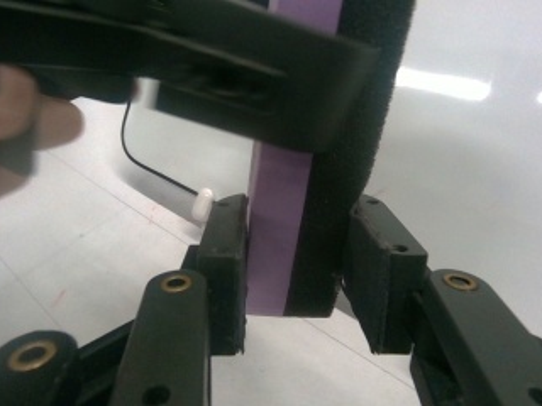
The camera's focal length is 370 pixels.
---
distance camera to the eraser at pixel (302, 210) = 9.3 centimetres.
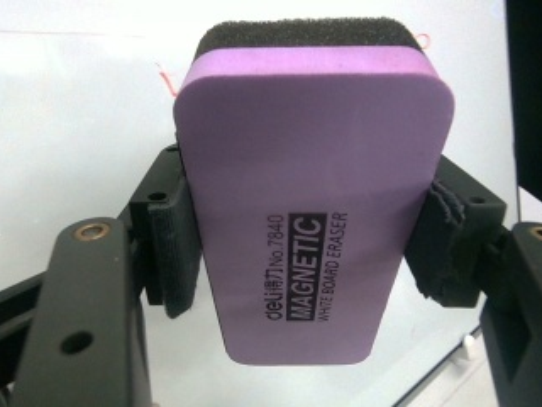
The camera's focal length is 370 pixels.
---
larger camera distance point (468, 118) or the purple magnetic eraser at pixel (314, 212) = Point (468, 118).
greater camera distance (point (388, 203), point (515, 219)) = Point (515, 219).
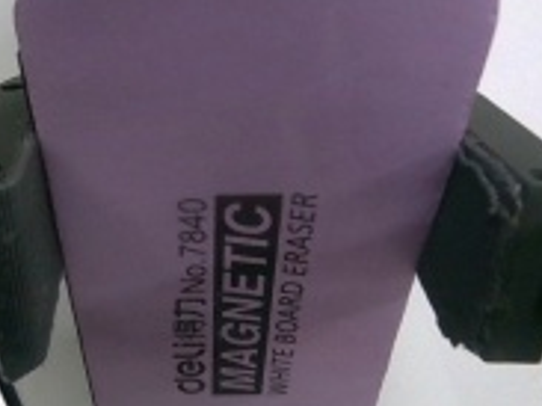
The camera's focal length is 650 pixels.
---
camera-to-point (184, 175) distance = 9.1 centimetres.
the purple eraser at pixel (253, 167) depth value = 9.1 centimetres.
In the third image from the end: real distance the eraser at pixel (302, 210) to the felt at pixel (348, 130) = 2.2 centimetres.
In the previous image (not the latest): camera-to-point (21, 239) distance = 14.3 centimetres.
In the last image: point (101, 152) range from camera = 8.7 centimetres.
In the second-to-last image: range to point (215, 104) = 7.4 centimetres.
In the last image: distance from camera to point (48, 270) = 9.0 centimetres.
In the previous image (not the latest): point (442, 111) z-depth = 7.5 centimetres.
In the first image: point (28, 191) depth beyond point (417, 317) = 25.3 centimetres.
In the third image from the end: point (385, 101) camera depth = 8.6 centimetres.
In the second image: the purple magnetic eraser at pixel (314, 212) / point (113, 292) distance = 4.9 centimetres.
